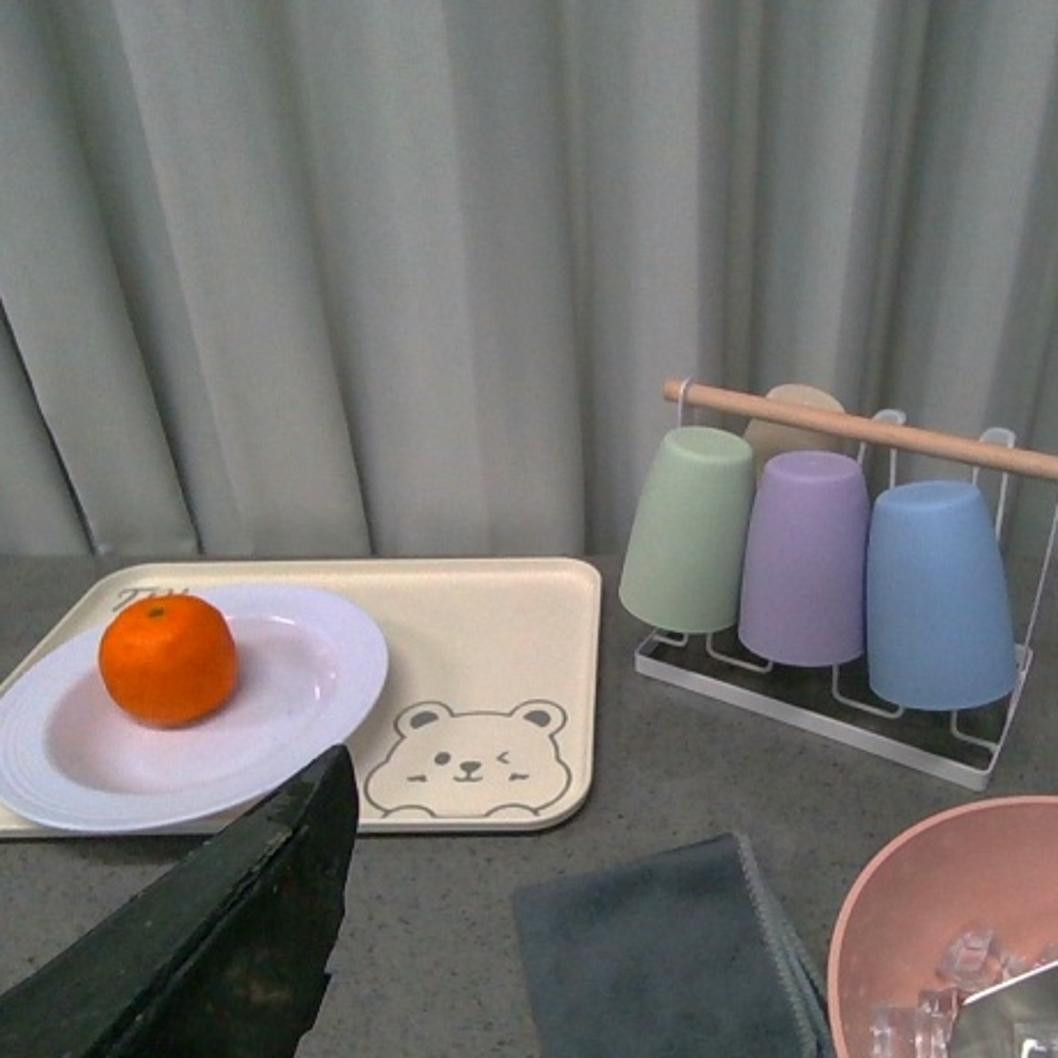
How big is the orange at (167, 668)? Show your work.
True size ≈ 7.8 cm
Edges: (167, 596), (167, 725)
Size in pixels = 725 − 596 = 129 px
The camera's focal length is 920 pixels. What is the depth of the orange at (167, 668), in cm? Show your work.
Distance = focal length × true size ÷ size in pixels = 920 × 7.8 ÷ 129 = 55.6 cm
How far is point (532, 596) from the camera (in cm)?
70.0
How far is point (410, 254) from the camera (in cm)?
62.9
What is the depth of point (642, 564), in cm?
56.0
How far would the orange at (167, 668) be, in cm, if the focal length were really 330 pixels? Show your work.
Distance = focal length × true size ÷ size in pixels = 330 × 7.8 ÷ 129 = 20.0 cm
